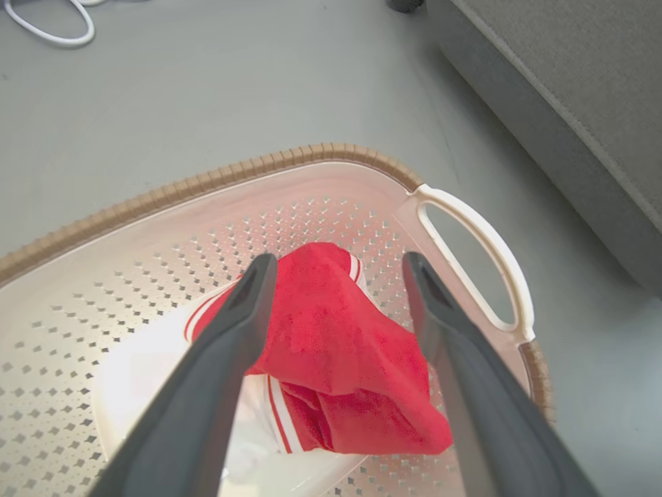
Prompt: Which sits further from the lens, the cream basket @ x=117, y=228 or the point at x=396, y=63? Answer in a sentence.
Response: Comparing the cream basket @ x=117, y=228 and the point at x=396, y=63, the more distant object is the point at x=396, y=63.

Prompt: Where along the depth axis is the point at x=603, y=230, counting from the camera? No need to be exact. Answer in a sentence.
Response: The range from the camera to the point at x=603, y=230 is 35 centimeters.

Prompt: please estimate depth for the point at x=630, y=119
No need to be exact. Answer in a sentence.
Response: The range from the camera to the point at x=630, y=119 is 26 centimeters.

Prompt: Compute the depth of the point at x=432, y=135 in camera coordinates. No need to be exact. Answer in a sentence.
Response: The point at x=432, y=135 has a depth from the camera of 43 centimeters.

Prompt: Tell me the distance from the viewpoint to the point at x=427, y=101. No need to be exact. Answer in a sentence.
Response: The range from the camera to the point at x=427, y=101 is 45 centimeters.

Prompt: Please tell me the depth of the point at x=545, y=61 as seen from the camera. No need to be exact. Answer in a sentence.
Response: The depth at the point at x=545, y=61 is 30 centimeters.

